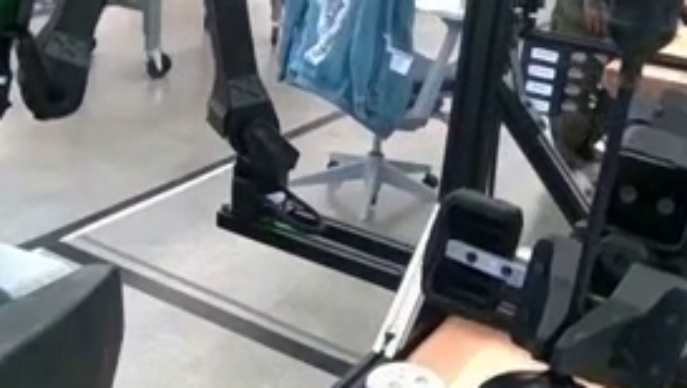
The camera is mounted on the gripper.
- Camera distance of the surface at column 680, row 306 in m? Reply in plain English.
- It's roughly 0.35 metres from the lens.
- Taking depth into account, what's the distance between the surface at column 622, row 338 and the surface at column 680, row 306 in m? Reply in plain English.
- roughly 0.03 metres
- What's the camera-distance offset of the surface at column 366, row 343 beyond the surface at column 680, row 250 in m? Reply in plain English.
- The surface at column 366, row 343 sits 1.84 metres further back.
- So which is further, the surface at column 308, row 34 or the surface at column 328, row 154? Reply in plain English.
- the surface at column 328, row 154
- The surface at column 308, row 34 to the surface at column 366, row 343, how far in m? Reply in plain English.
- About 1.10 metres.
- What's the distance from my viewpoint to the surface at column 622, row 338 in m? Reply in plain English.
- I'd say 0.34 metres.
